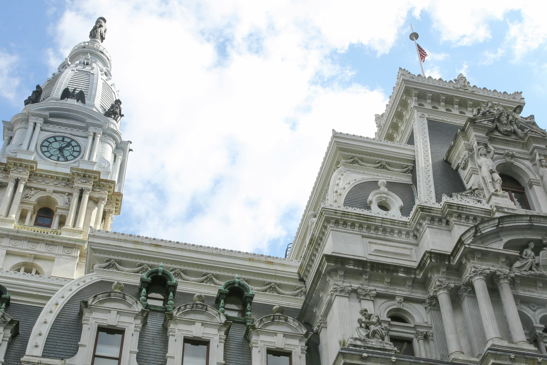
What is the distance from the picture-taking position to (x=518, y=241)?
35739 millimetres

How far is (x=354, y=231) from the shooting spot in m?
36.5

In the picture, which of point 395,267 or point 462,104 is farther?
point 462,104

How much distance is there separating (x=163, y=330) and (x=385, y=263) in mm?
9506

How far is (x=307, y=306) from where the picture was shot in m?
36.5

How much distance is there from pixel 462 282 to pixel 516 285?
2.39 metres

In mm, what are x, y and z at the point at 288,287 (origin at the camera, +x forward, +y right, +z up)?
(38567, 703, -4822)

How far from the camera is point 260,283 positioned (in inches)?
1515

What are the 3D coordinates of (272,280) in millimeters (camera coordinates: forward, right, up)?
(38483, -55, -4524)

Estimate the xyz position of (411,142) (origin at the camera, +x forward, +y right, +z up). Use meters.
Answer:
(46.23, 7.58, 2.21)

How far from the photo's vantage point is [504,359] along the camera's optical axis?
2897cm

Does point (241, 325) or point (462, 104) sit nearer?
point (241, 325)

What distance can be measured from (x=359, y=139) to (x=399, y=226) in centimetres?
766

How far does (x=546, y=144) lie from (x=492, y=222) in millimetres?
11175

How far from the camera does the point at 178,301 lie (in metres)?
36.3

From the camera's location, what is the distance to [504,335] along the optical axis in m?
32.1

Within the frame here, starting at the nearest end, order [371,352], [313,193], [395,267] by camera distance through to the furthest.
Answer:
[371,352], [395,267], [313,193]

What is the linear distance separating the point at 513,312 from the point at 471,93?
1937 cm

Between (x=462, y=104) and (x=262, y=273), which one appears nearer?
(x=262, y=273)

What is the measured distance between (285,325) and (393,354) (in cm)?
618

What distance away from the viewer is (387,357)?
28975 mm

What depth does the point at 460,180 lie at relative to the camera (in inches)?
1666

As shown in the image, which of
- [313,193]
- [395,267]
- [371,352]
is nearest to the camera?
[371,352]
